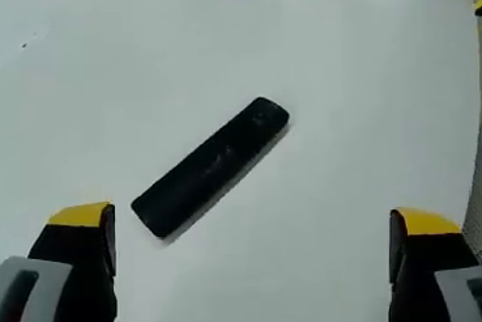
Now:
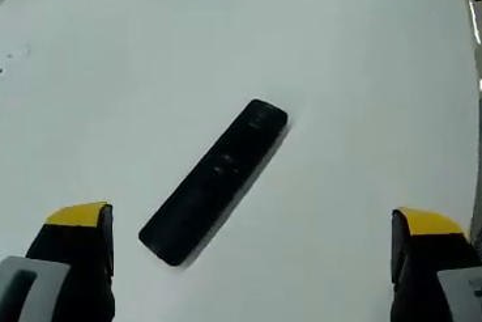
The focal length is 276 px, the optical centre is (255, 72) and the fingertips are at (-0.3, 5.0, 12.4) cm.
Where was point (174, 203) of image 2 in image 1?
[171, 180]
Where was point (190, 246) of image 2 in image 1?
[180, 221]
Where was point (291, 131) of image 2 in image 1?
[291, 130]
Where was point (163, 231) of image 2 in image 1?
[158, 204]
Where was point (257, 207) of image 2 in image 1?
[253, 196]
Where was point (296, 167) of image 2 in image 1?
[291, 164]
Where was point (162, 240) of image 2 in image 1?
[155, 213]
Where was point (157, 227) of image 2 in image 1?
[151, 199]
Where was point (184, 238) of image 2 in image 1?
[176, 214]
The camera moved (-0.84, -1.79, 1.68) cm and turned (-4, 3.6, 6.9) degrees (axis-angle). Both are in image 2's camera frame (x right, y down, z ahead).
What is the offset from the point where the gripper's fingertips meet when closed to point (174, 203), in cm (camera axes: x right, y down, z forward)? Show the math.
Match in image 1: (171, 180)
Lens distortion: too large to triangulate
Estimated depth ≈ 17.5 cm
Right of the camera ≈ -5.8 cm
Down from the camera ≈ 9.3 cm
From the fingertips = (right, down, depth) - fingertips = (-5.8, 9.3, 17.5) - (-0.3, 5.0, 12.4) = (-5.5, 4.3, 5.1) cm
Between the fingers? no
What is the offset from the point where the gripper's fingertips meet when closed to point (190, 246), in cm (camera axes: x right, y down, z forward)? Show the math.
Match in image 1: (180, 221)
Lens distortion: too large to triangulate
Estimated depth ≈ 15.8 cm
Right of the camera ≈ -4.5 cm
Down from the camera ≈ 11.9 cm
From the fingertips = (right, down, depth) - fingertips = (-4.5, 11.9, 15.8) - (-0.3, 5.0, 12.4) = (-4.2, 6.9, 3.4) cm
Between the fingers? no
